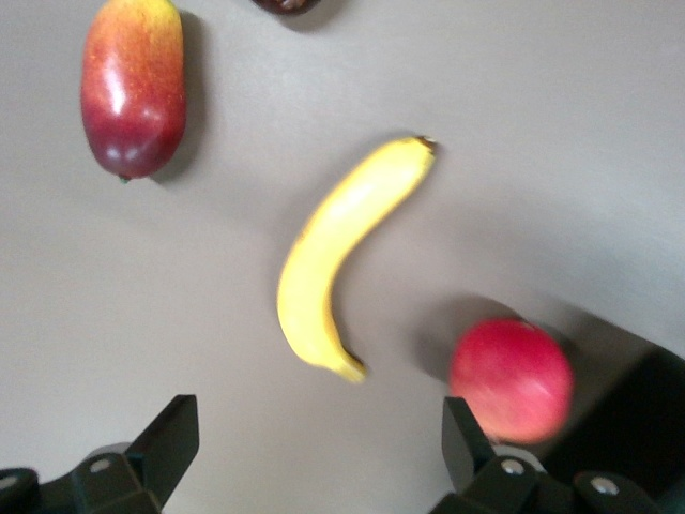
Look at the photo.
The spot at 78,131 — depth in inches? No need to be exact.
~13 inches.

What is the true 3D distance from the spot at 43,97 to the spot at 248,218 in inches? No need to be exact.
~8 inches.

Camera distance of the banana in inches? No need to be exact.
~11 inches.

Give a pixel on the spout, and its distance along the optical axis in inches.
No spout in this image.

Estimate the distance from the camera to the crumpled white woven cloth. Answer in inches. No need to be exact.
Can't see any crumpled white woven cloth.

